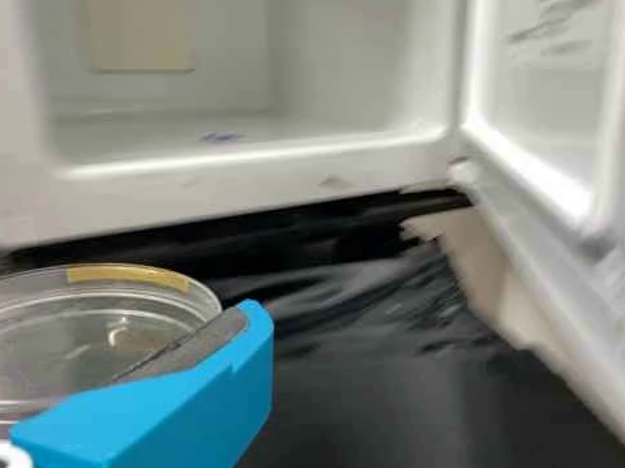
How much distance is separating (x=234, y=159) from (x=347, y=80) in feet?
0.65

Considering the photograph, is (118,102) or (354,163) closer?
(354,163)

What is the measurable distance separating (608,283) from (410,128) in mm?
266

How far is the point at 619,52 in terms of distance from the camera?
0.516 ft

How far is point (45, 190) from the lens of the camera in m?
0.29

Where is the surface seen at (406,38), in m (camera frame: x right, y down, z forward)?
(0.069, -0.142, 0.435)

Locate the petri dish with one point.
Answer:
(29, 350)

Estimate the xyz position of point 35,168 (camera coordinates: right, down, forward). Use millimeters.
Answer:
(-132, -31, 286)

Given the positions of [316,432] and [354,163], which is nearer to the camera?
[316,432]

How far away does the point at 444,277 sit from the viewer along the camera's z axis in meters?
0.41

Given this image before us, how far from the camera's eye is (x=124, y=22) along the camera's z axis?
55.7cm

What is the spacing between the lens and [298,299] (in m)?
0.37

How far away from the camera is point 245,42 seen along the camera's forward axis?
2.005 feet

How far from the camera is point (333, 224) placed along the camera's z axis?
0.40 m

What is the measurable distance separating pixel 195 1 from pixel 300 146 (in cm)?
29.6

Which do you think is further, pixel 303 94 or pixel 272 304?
pixel 303 94

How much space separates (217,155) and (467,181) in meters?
0.17

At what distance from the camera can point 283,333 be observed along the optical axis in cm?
34.8
